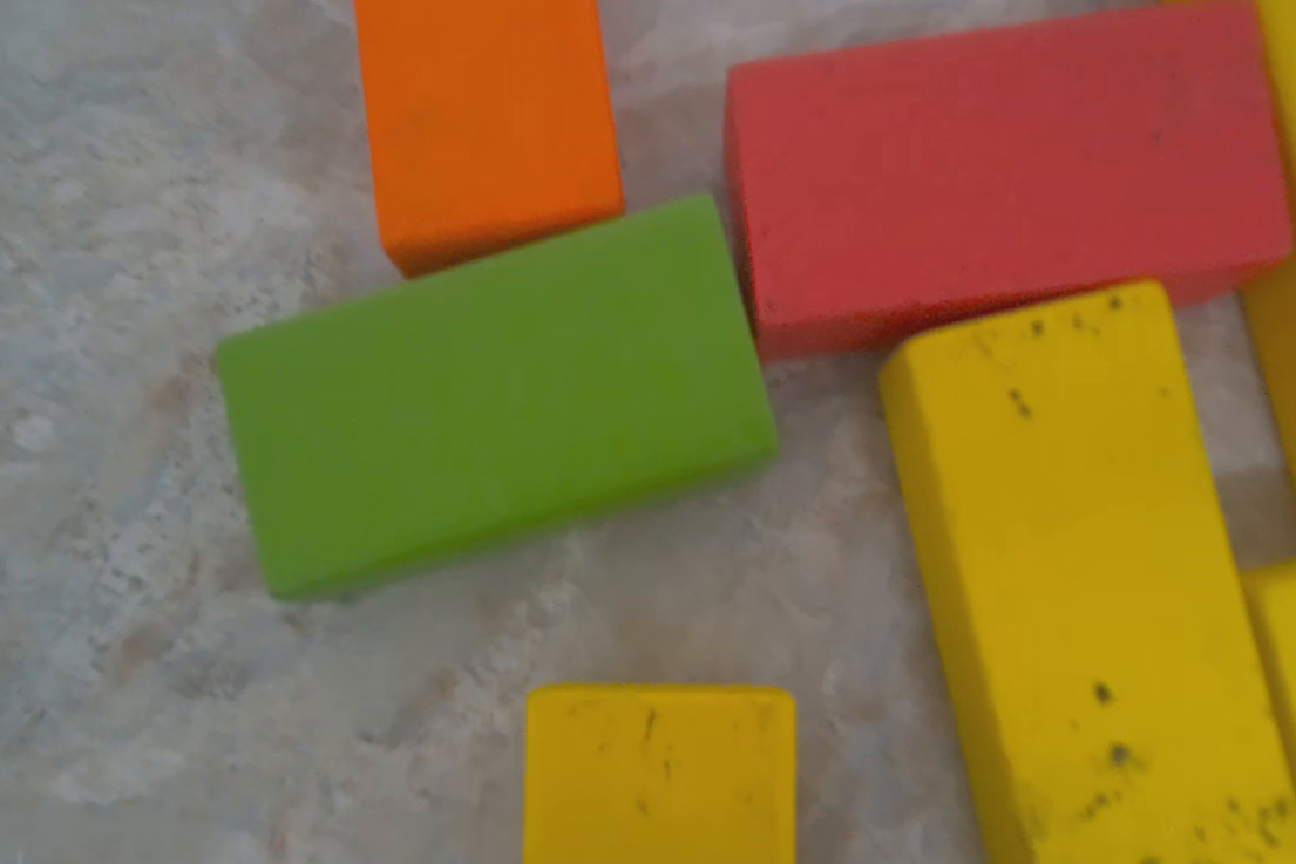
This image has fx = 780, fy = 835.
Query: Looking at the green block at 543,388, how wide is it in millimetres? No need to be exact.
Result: 28 mm
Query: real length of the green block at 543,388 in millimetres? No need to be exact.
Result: 56 mm
